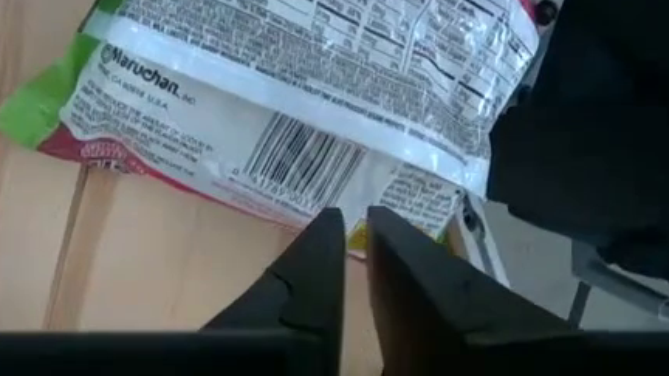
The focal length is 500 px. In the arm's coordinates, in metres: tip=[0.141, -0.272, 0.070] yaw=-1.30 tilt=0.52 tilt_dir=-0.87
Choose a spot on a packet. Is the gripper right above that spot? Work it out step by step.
Packet: at (288, 73)
Where the gripper would land: (283, 190)
Error right in the picture ≈ -0.002 m
Error up in the picture ≈ 0.034 m
Picture right, in the arm's axes = (cos(yaw), sin(yaw)) = (cos(-1.30), sin(-1.30)) = (0.267, -0.964)
Picture up, in the arm's axes = (-sin(yaw), cos(yaw)) = (0.964, 0.267)
Move = error right × picture right + error up × picture up = -0.002 × (0.267, -0.964) + 0.034 × (0.964, 0.267) = (0.032, 0.011) m
New position = tip + move = (0.141, -0.272) + (0.032, 0.011) = (0.173, -0.261) m
Distance to move = √(0.032² + 0.011²) = 0.034 m
Lined up (within 0.02 m)? 0.034 ≥ 0.02, so no
